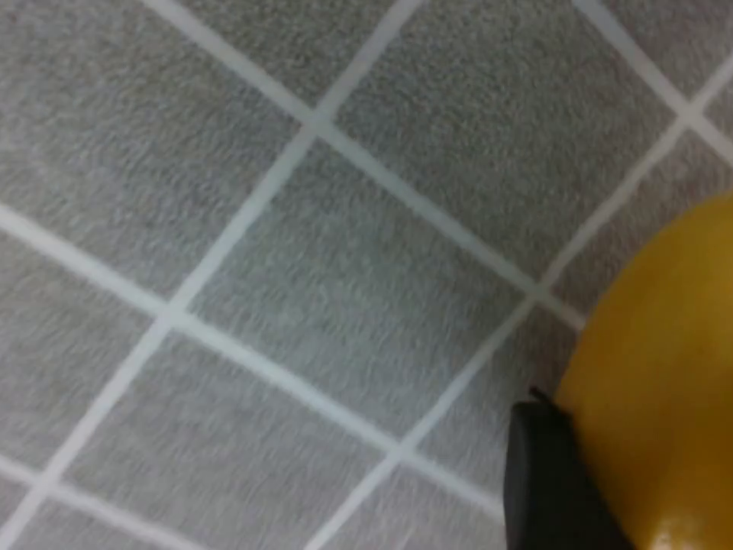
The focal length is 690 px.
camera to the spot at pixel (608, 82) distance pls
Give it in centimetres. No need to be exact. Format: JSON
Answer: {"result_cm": 11}
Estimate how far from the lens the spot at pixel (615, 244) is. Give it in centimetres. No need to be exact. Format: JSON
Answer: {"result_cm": 12}
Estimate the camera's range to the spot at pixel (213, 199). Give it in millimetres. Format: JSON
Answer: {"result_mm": 105}
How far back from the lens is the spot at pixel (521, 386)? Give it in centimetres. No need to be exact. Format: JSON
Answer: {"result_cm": 13}
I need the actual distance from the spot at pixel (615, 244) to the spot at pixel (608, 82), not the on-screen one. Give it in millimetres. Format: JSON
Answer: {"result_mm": 28}
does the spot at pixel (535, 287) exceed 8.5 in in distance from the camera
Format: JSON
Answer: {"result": false}
